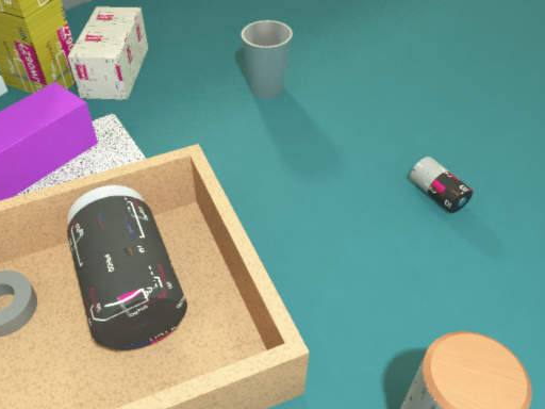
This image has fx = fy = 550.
Say the depth of the box near [109, 53].
=> roughly 70.6 cm
How distant is the battery near [441, 184] from the point at [194, 183]?
=> roughly 26.7 cm
which one is more distant the point at [62, 377] or the cup near [266, 58]
=> the cup near [266, 58]
